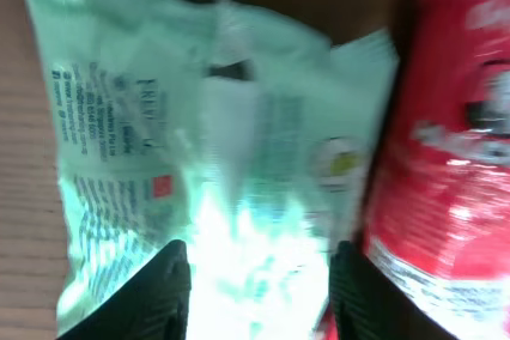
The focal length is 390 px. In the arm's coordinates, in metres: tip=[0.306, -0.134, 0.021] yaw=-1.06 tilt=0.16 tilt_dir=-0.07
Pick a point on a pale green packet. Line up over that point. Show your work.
Pale green packet: at (218, 114)
Where the gripper would land: (251, 247)
Offset right in the image ~ -0.007 m
Offset up in the image ~ 0.036 m
Image right, in the arm's axes = (cos(yaw), sin(yaw)) = (cos(-1.06), sin(-1.06)) = (0.489, -0.872)
Image up, in the arm's axes = (-sin(yaw), cos(yaw)) = (0.872, 0.489)
Move = offset right * image right + offset up * image up = -0.007 * (0.489, -0.872) + 0.036 * (0.872, 0.489) = (0.028, 0.024) m
New position = tip + move = (0.306, -0.134) + (0.028, 0.024) = (0.334, -0.110) m
Length of the move = sqrt(0.028**2 + 0.024**2) = 0.037 m
Already lined up (within 0.02 m)? 0.037 >= 0.02, so no
